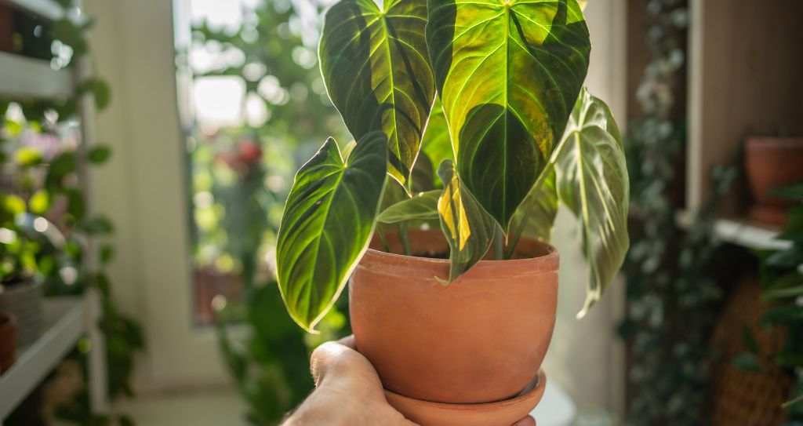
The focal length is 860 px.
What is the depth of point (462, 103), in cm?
44.9
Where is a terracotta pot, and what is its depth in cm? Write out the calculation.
Location: (454, 320)
Edges: (351, 317), (554, 323)
Span in the image = √((554 - 351)² + (323 - 317)²) = 203 px
True span ≈ 11.7 cm
Depth = focal length × true span / span in the image = 860 × 11.7 / 203 = 49.6 cm
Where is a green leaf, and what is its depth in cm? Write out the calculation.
Location: (595, 190)
Edges: (587, 92), (598, 299)
Span in the image = √((598 - 587)² + (299 - 92)²) = 207 px
True span ≈ 12.9 cm
Depth = focal length × true span / span in the image = 860 × 12.9 / 207 = 53.6 cm
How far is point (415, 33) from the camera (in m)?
0.491
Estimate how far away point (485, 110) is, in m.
0.442
